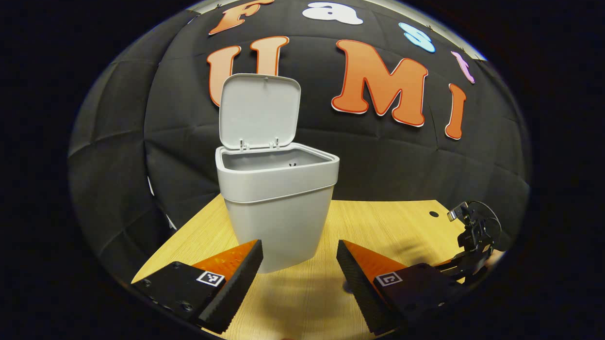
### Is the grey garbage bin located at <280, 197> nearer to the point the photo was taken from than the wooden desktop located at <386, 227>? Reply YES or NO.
YES.

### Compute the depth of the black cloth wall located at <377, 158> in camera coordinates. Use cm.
51.6 cm.

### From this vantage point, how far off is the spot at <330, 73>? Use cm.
Somewhere near 38.8 cm.

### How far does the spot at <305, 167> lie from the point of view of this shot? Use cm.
Around 23.3 cm.

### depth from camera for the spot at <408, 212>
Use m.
Depth: 0.536 m.

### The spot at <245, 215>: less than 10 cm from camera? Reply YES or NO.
NO.

